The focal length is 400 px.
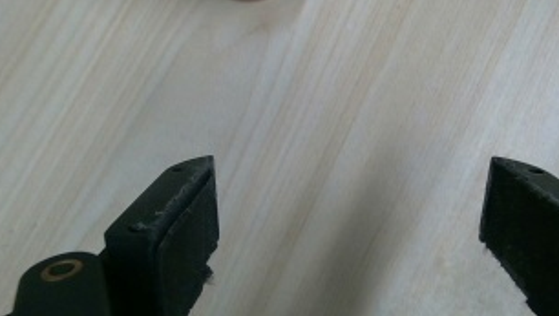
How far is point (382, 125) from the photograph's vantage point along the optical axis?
0.149 metres

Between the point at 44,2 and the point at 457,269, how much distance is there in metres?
0.194

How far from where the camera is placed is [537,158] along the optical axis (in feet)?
0.460

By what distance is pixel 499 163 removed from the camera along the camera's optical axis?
0.088 meters

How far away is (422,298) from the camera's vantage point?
138 mm

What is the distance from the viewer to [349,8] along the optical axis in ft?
0.513

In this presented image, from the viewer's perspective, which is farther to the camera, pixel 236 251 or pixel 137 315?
pixel 236 251

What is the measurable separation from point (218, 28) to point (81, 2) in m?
0.058

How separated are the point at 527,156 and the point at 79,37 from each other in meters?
0.182

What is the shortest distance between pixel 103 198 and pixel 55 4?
0.083 m

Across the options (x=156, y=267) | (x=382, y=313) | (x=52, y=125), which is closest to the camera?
(x=156, y=267)

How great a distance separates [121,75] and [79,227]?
6.0 cm

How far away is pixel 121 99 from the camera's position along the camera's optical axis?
6.34 inches

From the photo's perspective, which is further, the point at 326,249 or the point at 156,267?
the point at 326,249

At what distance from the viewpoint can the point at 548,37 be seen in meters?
0.146

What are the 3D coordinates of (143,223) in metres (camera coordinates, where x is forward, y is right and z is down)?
(0.071, -0.023, 0.011)

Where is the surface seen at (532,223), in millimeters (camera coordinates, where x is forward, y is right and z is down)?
(77, 52, 14)

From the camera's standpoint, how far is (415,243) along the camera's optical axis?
0.141m

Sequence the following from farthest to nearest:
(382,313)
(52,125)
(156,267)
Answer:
(52,125) → (382,313) → (156,267)

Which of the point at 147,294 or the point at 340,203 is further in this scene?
the point at 340,203

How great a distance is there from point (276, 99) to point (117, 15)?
7.4cm

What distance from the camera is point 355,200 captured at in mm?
146

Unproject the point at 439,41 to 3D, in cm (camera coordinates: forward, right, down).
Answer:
(15.0, 6.3, -4.6)
